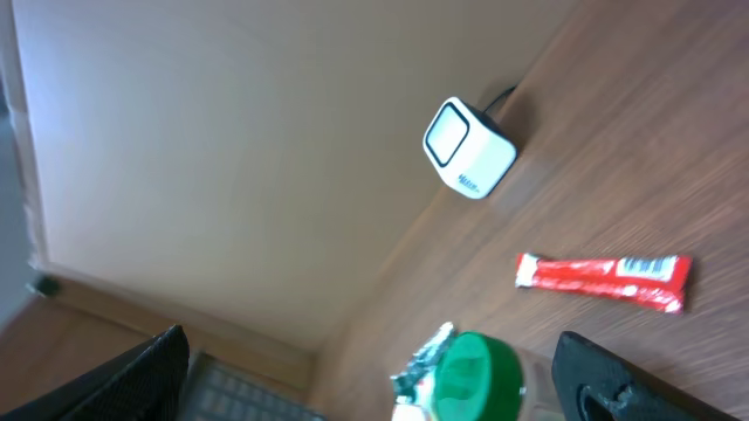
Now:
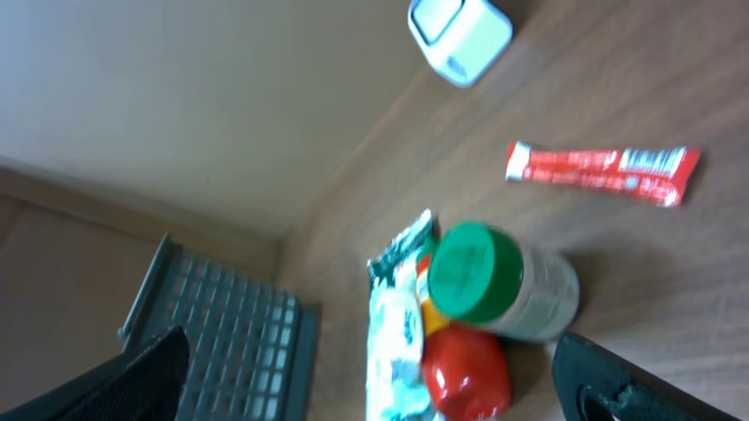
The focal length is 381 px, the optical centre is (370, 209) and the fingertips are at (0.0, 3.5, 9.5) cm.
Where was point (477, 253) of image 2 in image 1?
[475, 365]
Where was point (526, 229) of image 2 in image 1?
[538, 340]
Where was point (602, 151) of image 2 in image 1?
[600, 260]
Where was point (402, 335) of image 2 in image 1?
out of view
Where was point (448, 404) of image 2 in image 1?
out of view
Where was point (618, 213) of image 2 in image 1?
[625, 321]
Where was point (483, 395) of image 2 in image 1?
out of view
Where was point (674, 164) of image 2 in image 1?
[668, 271]
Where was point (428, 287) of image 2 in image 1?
[435, 402]
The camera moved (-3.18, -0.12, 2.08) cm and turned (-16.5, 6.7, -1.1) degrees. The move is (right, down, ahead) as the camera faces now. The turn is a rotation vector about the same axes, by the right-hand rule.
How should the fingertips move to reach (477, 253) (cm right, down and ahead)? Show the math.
Same point in image 1: (475, 365)
Lens distortion: small
Without the rotation = (475, 365) rotated by (16.5, -6.7, 1.1) degrees = (421, 247)
Parallax in x = 421 − 477 = -56 px
Pixels from centre = 421 − 370 = 51 px
Depth = (focal length × move right − pixels from centre × move ahead) / parallax = (381 × (-3.18) − 51 × 2.08) / (-56) = (-1211.58 − 106.08) / (-56) = -1317.66 / (-56) = 23.5 cm
Right of the camera = (x − centre x) × depth / focal length = (477 − 370) × 23.5 / 381 = 6.6 cm
Down from the camera = (y − centre y) × depth / focal length = (253 − 209) × 23.5 / 381 = 2.7 cm
Offset = (right, down, depth) − fingertips = (6.6, 2.7, 23.5) − (0.0, 3.5, 9.5) = (6.6, -0.8, 14.0) cm
Between the fingers? no
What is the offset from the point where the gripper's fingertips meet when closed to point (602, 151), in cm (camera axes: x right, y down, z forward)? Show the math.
Same point in image 1: (600, 260)
Lens distortion: small
Without the rotation = (600, 260) rotated by (16.5, -6.7, 1.1) degrees = (543, 153)
Parallax in x = 543 − 602 = -59 px
Pixels from centre = 543 − 370 = 173 px
Depth = (focal length × move right − pixels from centre × move ahead) / parallax = (381 × (-3.18) − 173 × 2.08) / (-59) = (-1211.58 − 359.84) / (-59) = -1571.42 / (-59) = 26.6 cm
Right of the camera = (x − centre x) × depth / focal length = (602 − 370) × 26.6 / 381 = 16.2 cm
Down from the camera = (y − centre y) × depth / focal length = (151 − 209) × 26.6 / 381 = -4.0 cm
Offset = (right, down, depth) − fingertips = (16.2, -4.0, 26.6) − (0.0, 3.5, 9.5) = (16.2, -7.5, 17.1) cm
Between the fingers? no
